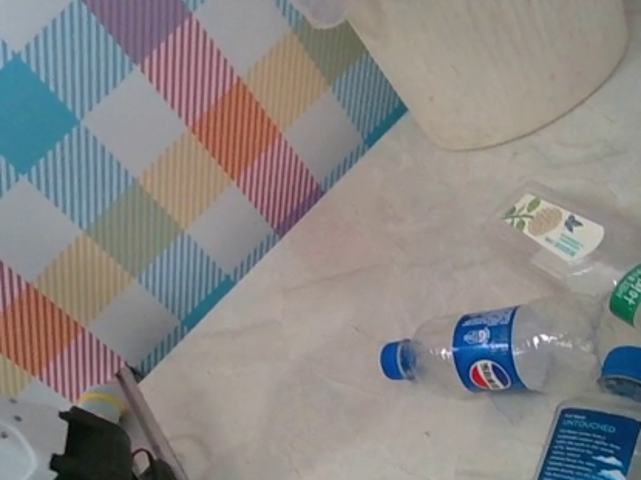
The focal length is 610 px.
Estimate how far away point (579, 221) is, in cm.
40.3
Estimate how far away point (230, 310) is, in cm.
72.2
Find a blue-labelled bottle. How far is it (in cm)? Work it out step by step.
Location: (536, 346)
Edges: (491, 311), (493, 391)
Size in the image = √((493 - 491)² + (391 - 311)²) = 80 px
Real size ≈ 5.3 cm
Depth = focal length × real size / size in the image = 610 × 5.3 / 80 = 40.4 cm
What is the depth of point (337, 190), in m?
0.751
